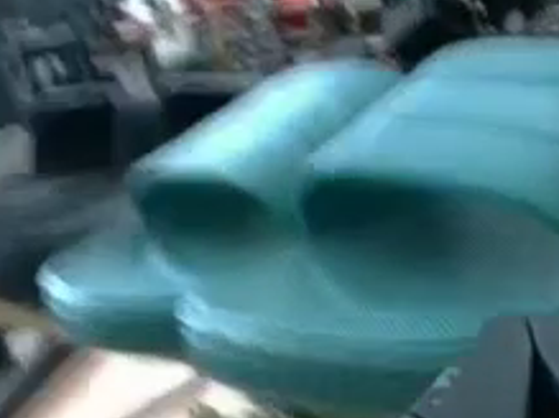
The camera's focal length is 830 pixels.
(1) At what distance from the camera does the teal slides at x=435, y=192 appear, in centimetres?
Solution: 20.2 cm.
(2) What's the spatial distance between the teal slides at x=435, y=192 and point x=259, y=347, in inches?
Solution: 2.2 in.
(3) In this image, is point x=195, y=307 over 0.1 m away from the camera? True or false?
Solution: True.
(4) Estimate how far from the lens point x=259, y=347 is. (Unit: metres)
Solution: 0.184 m.
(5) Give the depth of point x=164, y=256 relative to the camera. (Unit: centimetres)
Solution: 29.0 cm.
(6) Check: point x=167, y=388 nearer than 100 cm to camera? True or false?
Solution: True.
